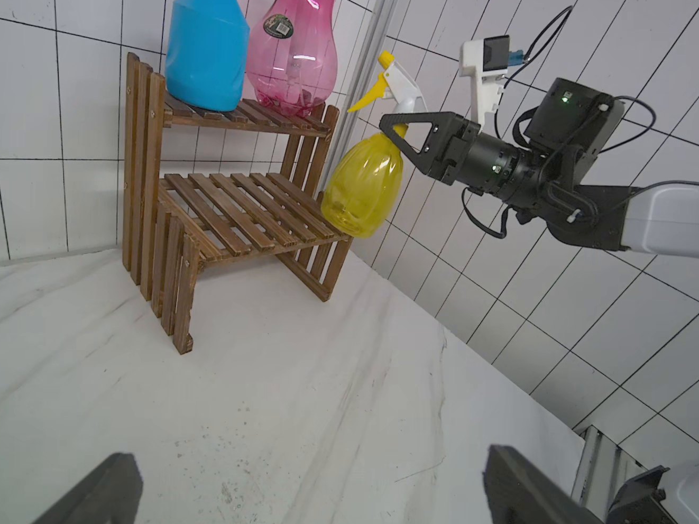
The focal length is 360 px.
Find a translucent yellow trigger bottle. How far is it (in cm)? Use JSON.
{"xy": [362, 189], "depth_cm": 38.8}
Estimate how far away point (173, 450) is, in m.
0.371
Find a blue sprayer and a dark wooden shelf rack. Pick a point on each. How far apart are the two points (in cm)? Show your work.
Blue sprayer: at (207, 48), depth ≈ 40.0 cm
Dark wooden shelf rack: at (200, 220), depth ≈ 47.1 cm
Offset in the image plane ≈ 17.5 cm
Depth offset = 47.1 - 40.0 = 7.1 cm
Distance = sqrt(offset in the image plane^2 + depth offset^2) = sqrt(17.5^2 + 7.1^2) = 18.9 cm
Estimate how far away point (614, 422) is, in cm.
58.8
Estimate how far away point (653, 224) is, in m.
0.310
